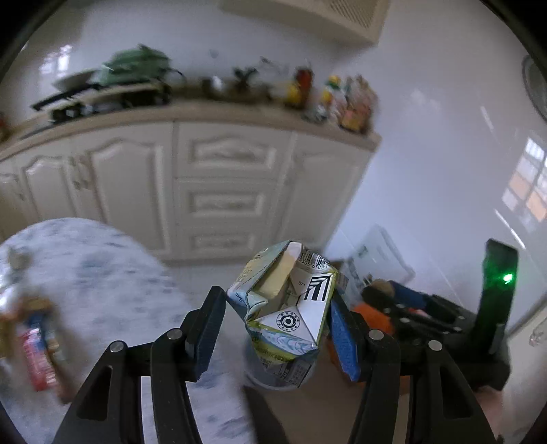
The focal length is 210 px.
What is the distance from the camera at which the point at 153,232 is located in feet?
2.559

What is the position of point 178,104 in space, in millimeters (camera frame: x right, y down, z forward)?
(-291, -413, 516)

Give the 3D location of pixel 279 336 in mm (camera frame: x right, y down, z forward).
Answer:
(3, 46, 93)

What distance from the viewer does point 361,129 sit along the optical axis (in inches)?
29.72

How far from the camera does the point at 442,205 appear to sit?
1.718 ft

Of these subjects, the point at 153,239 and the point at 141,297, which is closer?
the point at 141,297

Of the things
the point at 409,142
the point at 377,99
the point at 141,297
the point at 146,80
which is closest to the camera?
the point at 141,297

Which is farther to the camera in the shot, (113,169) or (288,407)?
(288,407)

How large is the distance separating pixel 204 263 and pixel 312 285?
3.198ft

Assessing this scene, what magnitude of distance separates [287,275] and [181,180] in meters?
0.674

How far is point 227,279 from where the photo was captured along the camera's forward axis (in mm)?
1022

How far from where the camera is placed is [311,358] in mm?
95

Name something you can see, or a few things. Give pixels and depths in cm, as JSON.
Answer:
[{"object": "counter", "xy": [103, 270], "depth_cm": 17.7}]

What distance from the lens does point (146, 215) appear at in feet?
2.343

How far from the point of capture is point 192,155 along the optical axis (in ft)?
2.006

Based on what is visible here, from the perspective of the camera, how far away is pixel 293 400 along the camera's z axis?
65.8 centimetres

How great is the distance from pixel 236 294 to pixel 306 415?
850mm

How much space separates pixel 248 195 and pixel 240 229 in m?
0.173
